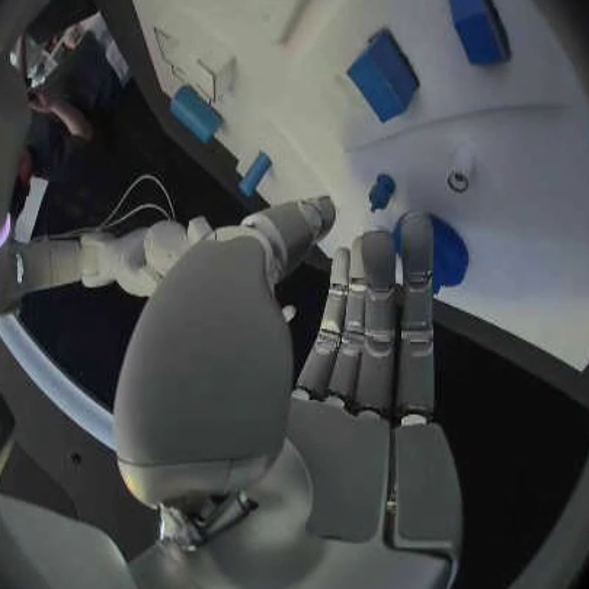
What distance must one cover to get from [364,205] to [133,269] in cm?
38.3

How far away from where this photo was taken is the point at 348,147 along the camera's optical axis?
11.0 cm

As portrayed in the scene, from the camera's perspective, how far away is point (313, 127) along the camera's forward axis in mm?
114

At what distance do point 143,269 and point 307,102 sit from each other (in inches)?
13.52

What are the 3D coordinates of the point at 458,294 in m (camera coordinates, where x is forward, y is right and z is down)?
(0.141, 0.145, 0.001)

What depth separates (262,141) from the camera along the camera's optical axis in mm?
169

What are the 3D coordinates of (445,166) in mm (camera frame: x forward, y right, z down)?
(72, 74, -48)

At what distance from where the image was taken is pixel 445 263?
0.358 ft

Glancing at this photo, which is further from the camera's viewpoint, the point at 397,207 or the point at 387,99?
the point at 397,207

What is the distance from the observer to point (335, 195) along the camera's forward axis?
0.555ft

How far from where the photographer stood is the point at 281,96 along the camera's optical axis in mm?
106

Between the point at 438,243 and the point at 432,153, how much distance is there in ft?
0.158

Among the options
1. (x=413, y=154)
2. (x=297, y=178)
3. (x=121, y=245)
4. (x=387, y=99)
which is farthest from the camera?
(x=121, y=245)

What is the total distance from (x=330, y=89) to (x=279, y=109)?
0.051 m

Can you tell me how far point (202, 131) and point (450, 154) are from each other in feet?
0.728

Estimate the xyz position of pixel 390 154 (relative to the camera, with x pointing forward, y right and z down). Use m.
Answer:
(0.094, 0.055, -0.062)

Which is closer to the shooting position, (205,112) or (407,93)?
(407,93)

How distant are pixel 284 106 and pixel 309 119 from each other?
0.067 feet

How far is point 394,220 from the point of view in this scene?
0.138 meters

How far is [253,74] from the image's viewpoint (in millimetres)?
101

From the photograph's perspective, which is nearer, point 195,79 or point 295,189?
point 195,79

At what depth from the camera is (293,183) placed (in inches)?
7.85

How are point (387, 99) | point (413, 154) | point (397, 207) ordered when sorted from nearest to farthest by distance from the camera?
point (387, 99) → point (413, 154) → point (397, 207)
